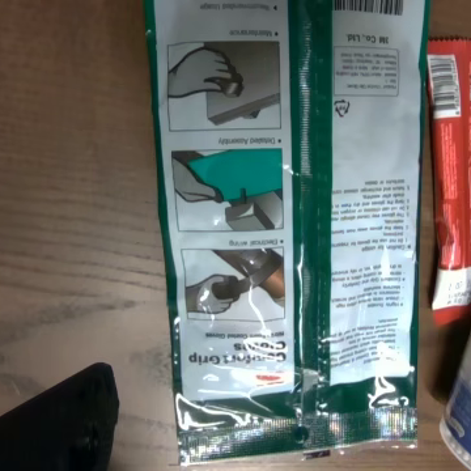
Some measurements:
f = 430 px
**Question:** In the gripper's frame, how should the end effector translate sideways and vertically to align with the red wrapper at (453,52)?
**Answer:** right: 0.083 m, up: 0.061 m

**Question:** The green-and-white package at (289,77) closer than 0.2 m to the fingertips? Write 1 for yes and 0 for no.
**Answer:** 1

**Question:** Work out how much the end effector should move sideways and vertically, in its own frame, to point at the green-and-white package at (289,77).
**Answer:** left: 0.002 m, up: 0.052 m

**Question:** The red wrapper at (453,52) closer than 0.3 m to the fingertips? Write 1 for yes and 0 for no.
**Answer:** 1

